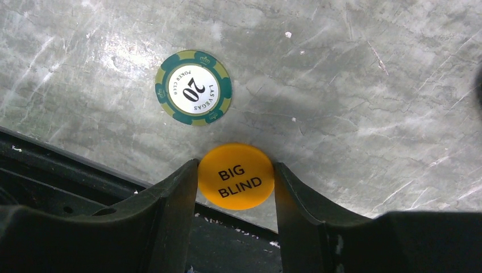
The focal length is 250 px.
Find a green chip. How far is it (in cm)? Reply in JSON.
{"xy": [193, 81], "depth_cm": 12.6}
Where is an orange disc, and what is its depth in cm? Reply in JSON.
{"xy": [235, 170], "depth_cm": 14.9}
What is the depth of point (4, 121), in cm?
14.2
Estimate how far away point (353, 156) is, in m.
0.148
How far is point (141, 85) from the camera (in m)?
0.130
